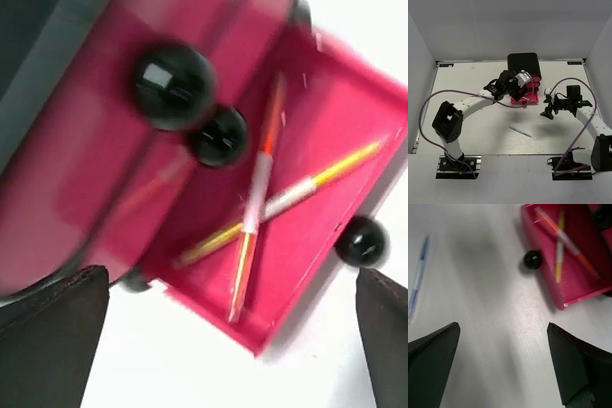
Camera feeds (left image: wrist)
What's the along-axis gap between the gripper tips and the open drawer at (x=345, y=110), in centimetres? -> ~15.2 centimetres.
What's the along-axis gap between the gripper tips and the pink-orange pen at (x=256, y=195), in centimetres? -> ~10.6 centimetres.
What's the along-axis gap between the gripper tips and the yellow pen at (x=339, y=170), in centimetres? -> ~11.6 centimetres.
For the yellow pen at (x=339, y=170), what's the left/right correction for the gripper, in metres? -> Right: 0.061 metres.
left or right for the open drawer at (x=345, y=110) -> Right.
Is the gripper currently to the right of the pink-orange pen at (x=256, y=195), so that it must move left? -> Nope.
